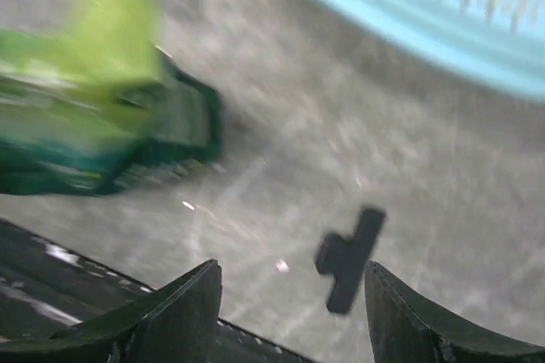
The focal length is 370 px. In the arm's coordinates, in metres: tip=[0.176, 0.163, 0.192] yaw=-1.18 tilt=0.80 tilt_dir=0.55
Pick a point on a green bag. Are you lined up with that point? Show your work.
Green bag: at (102, 115)
Where the gripper would land if lowered straight down: (333, 224)
Error right in the image ≈ -0.101 m
Error up in the image ≈ 0.068 m
Image right, in the arm's axes = (cos(yaw), sin(yaw)) = (cos(-1.18), sin(-1.18)) = (0.381, -0.925)
Image up, in the arm's axes = (-sin(yaw), cos(yaw)) = (0.925, 0.381)
Move = error right * image right + error up * image up = -0.101 * (0.381, -0.925) + 0.068 * (0.925, 0.381) = (0.024, 0.119) m
Target = tip + move = (0.176, 0.163) + (0.024, 0.119) = (0.200, 0.282) m
Length of the move = sqrt(0.024^2 + 0.119^2) = 0.121 m
Lined up (within 0.02 m)? 0.121 >= 0.02, so no
